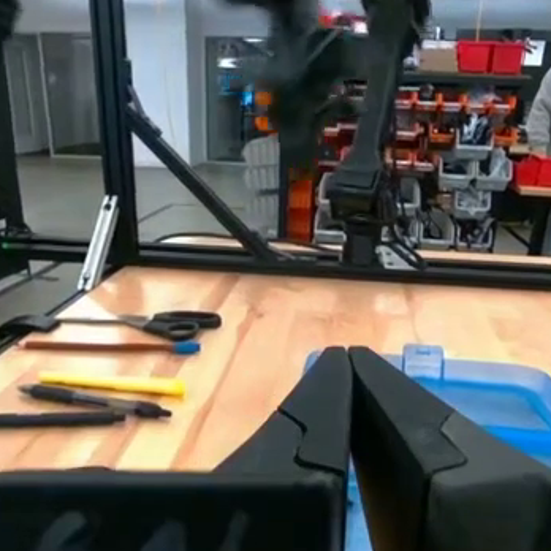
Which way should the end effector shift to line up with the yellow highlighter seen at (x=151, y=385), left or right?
Left, I think.
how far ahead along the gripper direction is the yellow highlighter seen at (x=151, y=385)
Close to 292 mm.
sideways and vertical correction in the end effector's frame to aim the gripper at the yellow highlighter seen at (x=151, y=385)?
It's 138 mm to the left and 190 mm down.
